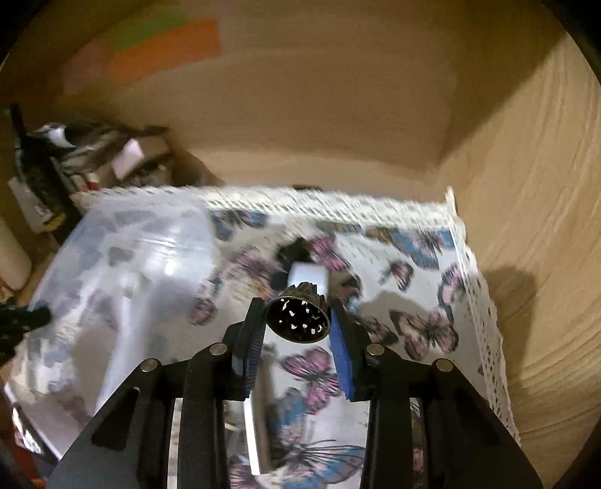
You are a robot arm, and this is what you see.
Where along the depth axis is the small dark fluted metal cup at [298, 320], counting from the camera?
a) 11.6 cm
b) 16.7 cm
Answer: a) 11.6 cm
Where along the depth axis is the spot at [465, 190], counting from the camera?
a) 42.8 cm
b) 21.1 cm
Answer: b) 21.1 cm
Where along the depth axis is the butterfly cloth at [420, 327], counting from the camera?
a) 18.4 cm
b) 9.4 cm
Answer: a) 18.4 cm
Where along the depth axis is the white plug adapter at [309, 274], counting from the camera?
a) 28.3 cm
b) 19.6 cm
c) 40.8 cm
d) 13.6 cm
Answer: b) 19.6 cm
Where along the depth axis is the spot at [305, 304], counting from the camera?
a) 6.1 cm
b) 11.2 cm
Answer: b) 11.2 cm
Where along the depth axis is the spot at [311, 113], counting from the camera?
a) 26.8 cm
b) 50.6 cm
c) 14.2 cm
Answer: a) 26.8 cm
